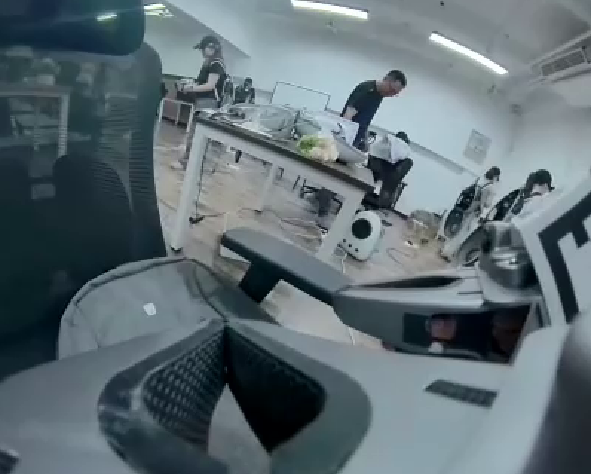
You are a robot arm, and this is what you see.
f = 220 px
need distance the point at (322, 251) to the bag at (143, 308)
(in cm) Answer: approximately 72.4 cm
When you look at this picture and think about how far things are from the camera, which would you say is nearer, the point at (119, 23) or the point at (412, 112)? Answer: the point at (119, 23)
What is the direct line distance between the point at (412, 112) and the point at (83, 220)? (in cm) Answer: approximately 539.1 cm
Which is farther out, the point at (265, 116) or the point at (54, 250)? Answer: the point at (265, 116)
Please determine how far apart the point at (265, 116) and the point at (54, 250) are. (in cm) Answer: approximately 95.8 cm
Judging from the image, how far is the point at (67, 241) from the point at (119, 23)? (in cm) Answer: approximately 41.3 cm
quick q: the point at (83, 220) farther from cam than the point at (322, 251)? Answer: no
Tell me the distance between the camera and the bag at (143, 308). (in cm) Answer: approximately 32.5 cm
